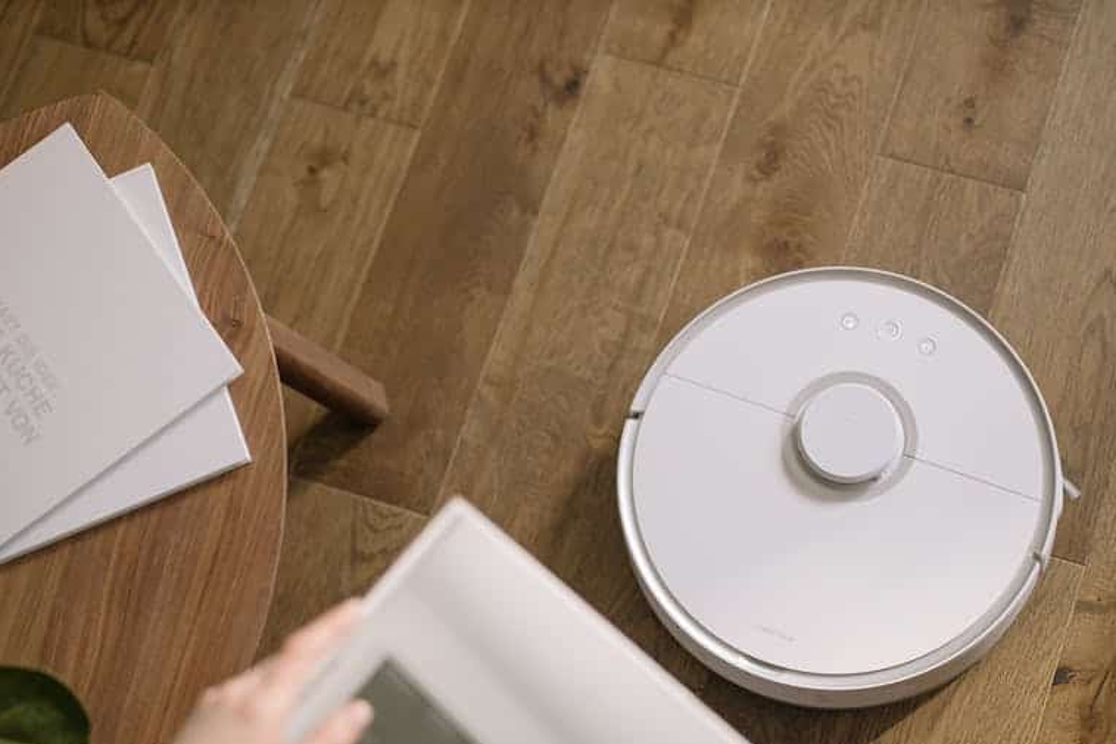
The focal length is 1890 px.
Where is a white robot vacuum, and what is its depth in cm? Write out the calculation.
Pixel: (839, 488)
Edges: (619, 488), (1065, 483)
Span in pixels = √((1065 - 619)² + (488 - 483)²) = 446 px
Physical span ≈ 34.2 cm
Distance = focal length · physical span / span in pixels = 1890 · 34.2 / 446 = 144.9 cm
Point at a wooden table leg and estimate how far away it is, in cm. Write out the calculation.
Pixel: (327, 376)
Edges: (268, 332), (385, 417)
Span in pixels = √((385 - 268)² + (417 - 332)²) = 145 px
Physical span ≈ 12.0 cm
Distance = focal length · physical span / span in pixels = 1890 · 12.0 / 145 = 156.4 cm
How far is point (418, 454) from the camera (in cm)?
170.5
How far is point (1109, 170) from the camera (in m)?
1.664
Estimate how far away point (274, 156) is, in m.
1.798
